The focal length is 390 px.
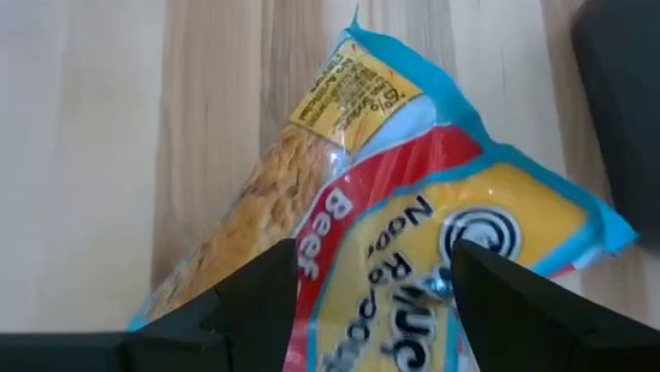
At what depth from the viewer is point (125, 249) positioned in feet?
0.50

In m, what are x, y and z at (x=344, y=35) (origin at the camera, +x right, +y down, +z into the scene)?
(0.005, -0.053, 0.138)

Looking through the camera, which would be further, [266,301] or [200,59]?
[200,59]

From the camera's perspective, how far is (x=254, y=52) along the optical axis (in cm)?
16.9

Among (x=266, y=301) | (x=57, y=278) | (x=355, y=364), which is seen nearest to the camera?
(x=266, y=301)

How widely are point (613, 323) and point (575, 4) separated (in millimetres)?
170

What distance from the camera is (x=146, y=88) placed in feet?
0.54

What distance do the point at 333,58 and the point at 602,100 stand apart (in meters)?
0.12

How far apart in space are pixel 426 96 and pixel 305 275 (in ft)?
0.21

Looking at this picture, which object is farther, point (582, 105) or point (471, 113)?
point (582, 105)

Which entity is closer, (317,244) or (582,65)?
(317,244)

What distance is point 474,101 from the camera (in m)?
0.17

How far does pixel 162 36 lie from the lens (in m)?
0.17

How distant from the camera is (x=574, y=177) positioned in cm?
15.9

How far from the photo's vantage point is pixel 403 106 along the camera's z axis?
0.382 ft

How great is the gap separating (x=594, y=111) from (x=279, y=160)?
139mm

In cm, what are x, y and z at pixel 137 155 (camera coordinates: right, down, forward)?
(-7.9, -1.2, 16.0)

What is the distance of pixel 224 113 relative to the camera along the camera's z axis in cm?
16.4

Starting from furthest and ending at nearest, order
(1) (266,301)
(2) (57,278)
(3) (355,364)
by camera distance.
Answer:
(2) (57,278), (3) (355,364), (1) (266,301)

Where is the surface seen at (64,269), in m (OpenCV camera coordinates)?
(-0.103, 0.032, 0.152)

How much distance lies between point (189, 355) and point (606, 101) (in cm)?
18.7

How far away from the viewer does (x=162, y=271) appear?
15.2cm

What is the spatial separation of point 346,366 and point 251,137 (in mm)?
97
